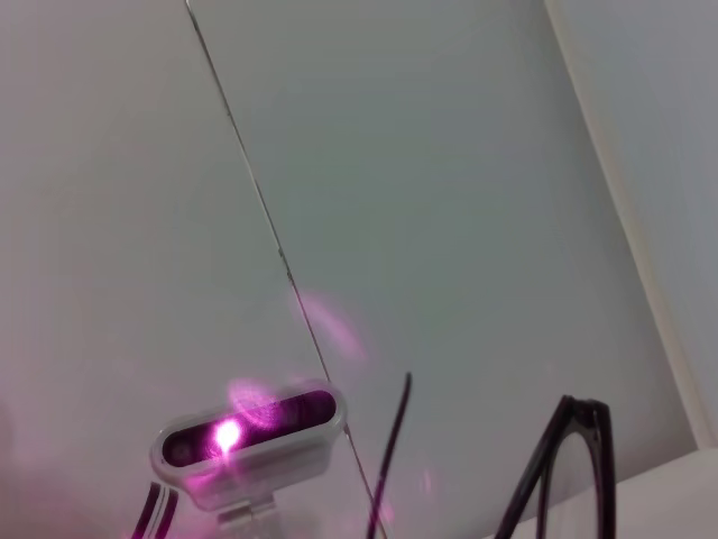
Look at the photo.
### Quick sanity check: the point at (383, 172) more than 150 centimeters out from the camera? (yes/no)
No.

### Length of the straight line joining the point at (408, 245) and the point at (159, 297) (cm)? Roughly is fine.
27 centimeters.

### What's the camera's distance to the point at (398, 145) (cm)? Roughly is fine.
73 centimeters.

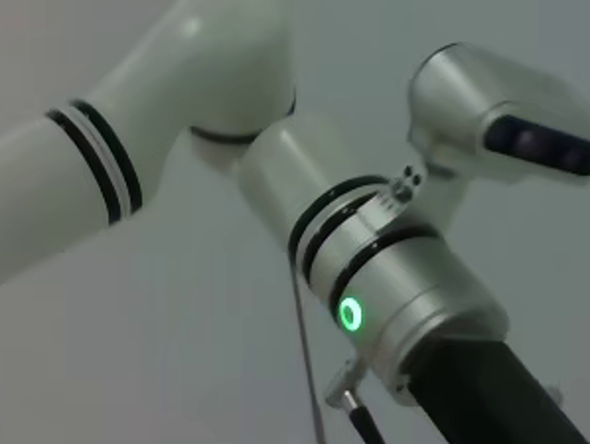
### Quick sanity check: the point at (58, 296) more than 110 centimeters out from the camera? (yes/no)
No.

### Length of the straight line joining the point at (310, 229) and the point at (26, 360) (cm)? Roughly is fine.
32 centimeters.

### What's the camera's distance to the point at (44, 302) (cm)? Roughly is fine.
80 centimeters.

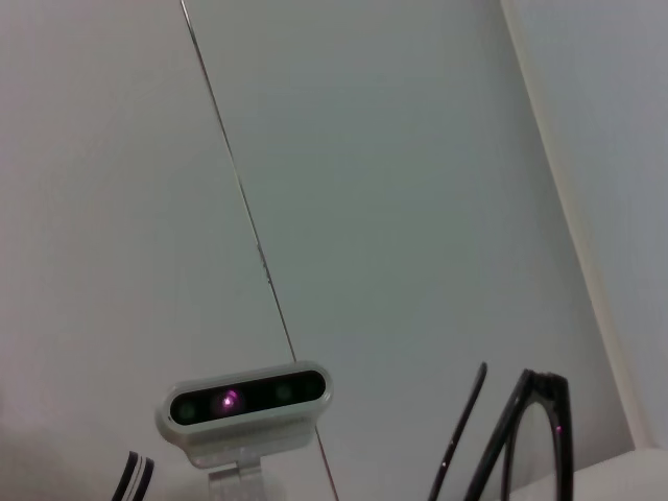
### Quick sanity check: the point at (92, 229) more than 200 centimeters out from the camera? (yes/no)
No.

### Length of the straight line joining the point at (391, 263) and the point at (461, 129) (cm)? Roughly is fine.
18 centimeters.

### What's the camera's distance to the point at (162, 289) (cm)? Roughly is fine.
70 centimeters.

